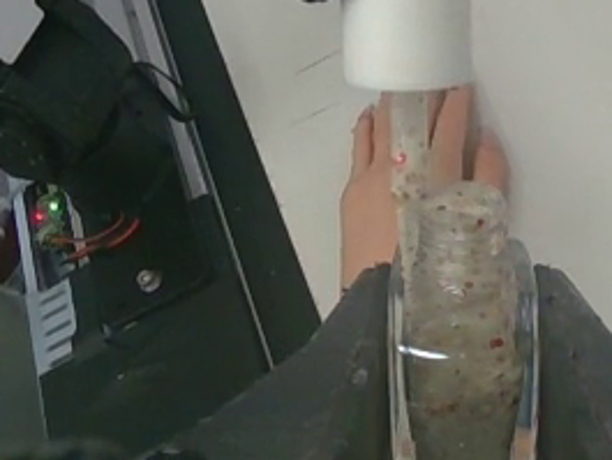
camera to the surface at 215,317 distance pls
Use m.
around 0.532 m
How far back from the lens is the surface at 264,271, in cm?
around 54.5 cm
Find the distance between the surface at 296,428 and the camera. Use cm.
around 8.6 cm
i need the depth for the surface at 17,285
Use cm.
around 61.1 cm
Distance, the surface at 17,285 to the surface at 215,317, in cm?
around 15.2 cm
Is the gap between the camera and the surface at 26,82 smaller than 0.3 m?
no
